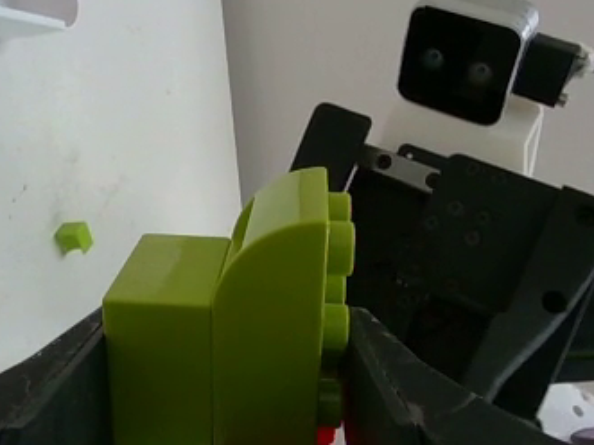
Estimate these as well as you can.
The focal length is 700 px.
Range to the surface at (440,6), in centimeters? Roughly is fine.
It's about 25 cm away.
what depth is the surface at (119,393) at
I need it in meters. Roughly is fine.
About 0.12 m.
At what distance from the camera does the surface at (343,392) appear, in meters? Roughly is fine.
The camera is 0.13 m from the surface at (343,392).
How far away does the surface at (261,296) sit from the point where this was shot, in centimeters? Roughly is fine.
The camera is 12 cm from the surface at (261,296).
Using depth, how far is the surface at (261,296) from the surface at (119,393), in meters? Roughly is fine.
Roughly 0.03 m in a straight line.
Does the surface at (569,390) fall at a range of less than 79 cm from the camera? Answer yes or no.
Yes.
